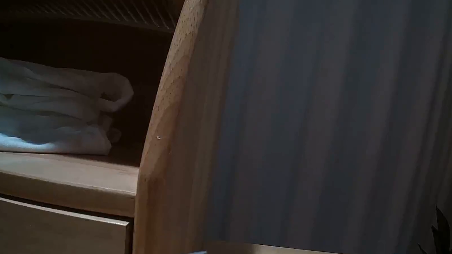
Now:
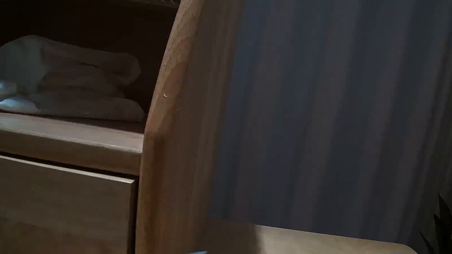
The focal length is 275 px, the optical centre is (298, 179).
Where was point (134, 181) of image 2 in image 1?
[129, 223]
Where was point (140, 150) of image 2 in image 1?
[134, 192]
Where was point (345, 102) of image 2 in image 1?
[340, 116]
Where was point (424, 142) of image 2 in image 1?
[420, 154]
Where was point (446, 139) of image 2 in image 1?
[442, 151]
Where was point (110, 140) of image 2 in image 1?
[104, 179]
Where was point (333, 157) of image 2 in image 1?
[329, 171]
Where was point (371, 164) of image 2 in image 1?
[368, 178]
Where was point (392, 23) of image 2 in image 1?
[386, 37]
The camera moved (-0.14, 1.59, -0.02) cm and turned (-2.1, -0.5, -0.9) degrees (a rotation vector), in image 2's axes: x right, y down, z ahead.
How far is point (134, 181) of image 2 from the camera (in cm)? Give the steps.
In image 1: (129, 223)
Lens distortion: too large to triangulate
Depth by eye ≈ 14.3 cm
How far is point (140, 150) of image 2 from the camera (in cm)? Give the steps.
In image 1: (134, 192)
Lens distortion: too large to triangulate
Depth by eye ≈ 14.3 cm
